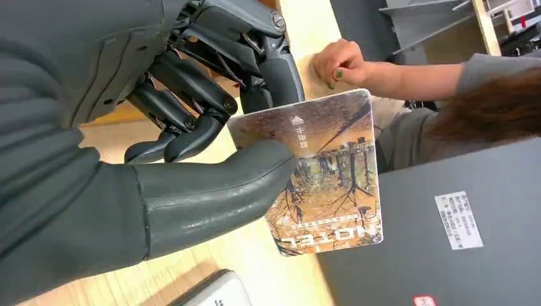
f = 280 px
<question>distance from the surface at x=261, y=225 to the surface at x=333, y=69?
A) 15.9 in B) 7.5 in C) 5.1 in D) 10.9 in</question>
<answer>D)</answer>
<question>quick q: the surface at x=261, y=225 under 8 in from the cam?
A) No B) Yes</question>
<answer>A)</answer>
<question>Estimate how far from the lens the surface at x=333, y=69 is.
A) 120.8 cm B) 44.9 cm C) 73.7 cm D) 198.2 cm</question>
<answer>B)</answer>
